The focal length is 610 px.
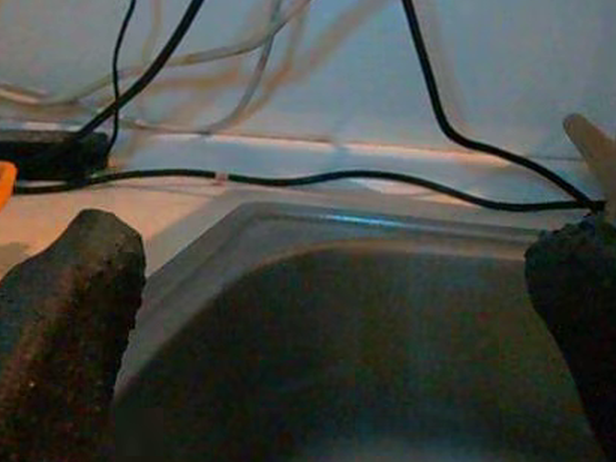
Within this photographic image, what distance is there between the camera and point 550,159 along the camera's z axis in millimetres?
432

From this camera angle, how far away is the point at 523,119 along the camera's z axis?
42.9cm

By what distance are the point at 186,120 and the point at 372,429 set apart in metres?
0.28

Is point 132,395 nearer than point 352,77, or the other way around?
point 132,395

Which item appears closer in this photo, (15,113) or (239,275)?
(239,275)

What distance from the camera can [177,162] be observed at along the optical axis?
0.51 meters

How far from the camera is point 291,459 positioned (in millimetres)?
407

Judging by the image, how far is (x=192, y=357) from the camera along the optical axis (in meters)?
0.30

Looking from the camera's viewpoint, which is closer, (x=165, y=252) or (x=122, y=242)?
(x=122, y=242)

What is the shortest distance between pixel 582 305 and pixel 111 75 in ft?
1.56

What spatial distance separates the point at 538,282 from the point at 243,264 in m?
0.27

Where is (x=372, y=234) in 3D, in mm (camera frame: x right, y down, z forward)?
(42, 2, 405)

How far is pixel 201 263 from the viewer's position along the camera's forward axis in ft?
1.15

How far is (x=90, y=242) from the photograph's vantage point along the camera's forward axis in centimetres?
8.5

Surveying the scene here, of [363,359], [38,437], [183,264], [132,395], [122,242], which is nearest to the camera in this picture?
[38,437]

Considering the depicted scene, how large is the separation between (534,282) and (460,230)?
1.016 ft

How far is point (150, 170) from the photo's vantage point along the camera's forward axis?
0.51 metres

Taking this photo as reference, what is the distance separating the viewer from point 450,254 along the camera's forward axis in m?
0.39

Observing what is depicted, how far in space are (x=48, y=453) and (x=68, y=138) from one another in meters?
0.46

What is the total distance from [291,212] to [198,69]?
0.479 ft

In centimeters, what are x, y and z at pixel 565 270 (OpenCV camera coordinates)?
(3.9, 0.6, 9.3)

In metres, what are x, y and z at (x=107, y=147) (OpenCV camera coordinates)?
(-0.168, -0.070, 0.504)

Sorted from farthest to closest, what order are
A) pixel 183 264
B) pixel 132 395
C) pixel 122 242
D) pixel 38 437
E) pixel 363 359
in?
pixel 363 359 > pixel 183 264 > pixel 132 395 > pixel 122 242 > pixel 38 437
